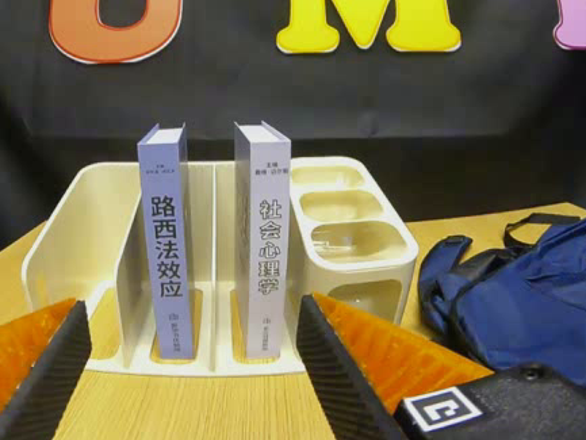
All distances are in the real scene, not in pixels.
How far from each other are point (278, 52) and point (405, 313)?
528mm

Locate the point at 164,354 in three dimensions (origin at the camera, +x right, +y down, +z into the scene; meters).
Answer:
(-0.115, 0.153, 0.392)

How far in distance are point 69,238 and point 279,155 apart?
0.856ft

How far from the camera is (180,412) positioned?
1.080ft

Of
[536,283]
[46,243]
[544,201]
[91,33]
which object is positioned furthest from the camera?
[544,201]

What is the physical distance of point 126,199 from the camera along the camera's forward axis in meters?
0.499

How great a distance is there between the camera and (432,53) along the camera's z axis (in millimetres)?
720

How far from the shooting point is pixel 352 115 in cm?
75.0

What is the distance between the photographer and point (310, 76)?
0.725m

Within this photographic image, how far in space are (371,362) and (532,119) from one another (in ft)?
2.708

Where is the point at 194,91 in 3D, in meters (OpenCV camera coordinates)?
(-0.169, -0.252, 0.705)

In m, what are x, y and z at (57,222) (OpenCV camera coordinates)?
(-0.235, 0.012, 0.395)

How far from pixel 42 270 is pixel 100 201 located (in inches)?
6.37

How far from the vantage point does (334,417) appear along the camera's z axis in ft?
0.387

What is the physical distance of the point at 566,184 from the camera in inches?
31.36

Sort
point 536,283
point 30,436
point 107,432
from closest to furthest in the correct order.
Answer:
1. point 30,436
2. point 107,432
3. point 536,283

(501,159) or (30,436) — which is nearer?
(30,436)

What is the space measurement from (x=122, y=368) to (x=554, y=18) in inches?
38.30

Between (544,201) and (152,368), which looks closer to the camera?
(152,368)

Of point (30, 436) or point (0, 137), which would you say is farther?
point (0, 137)

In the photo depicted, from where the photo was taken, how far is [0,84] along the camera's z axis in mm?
642

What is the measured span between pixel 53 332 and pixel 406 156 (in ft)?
2.451

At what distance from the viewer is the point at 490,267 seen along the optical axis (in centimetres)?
49.9
